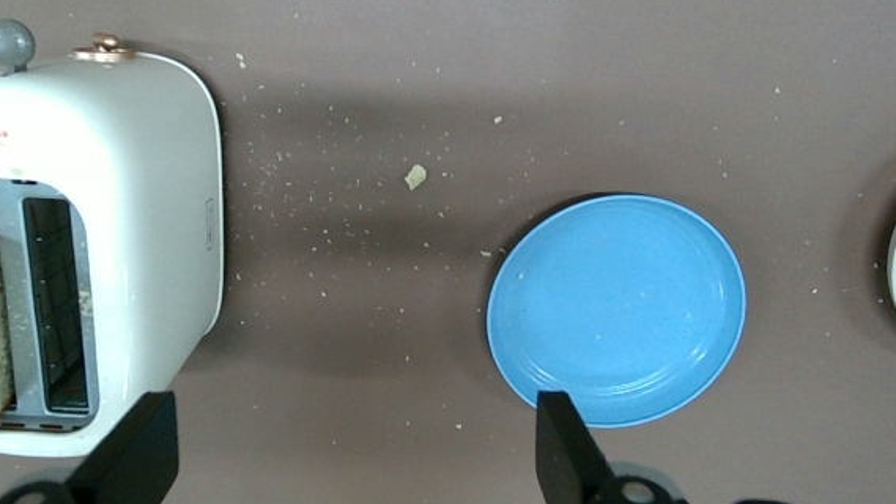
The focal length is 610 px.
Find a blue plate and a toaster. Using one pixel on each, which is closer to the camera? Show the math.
Blue plate: at (618, 307), depth ≈ 48.6 cm
Toaster: at (88, 150), depth ≈ 30.5 cm
Depths: 30.5 < 48.6
Closer to the camera: toaster
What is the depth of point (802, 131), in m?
0.451
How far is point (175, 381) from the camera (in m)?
0.520
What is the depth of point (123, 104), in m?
0.330
